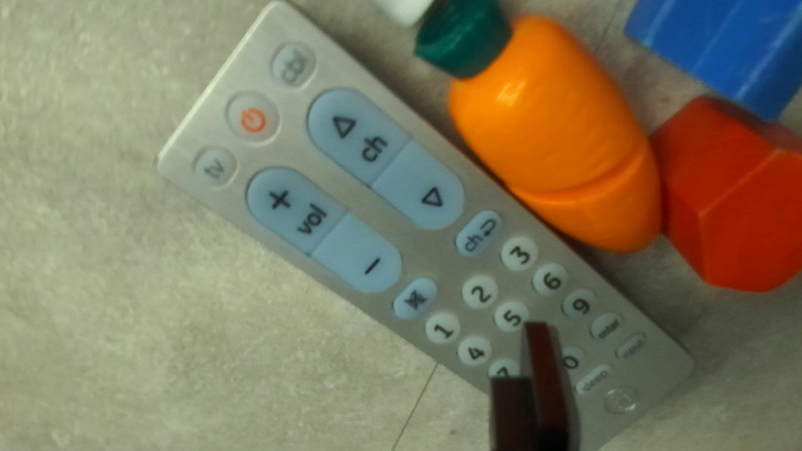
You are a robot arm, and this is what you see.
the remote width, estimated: 5 cm
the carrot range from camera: 15 cm
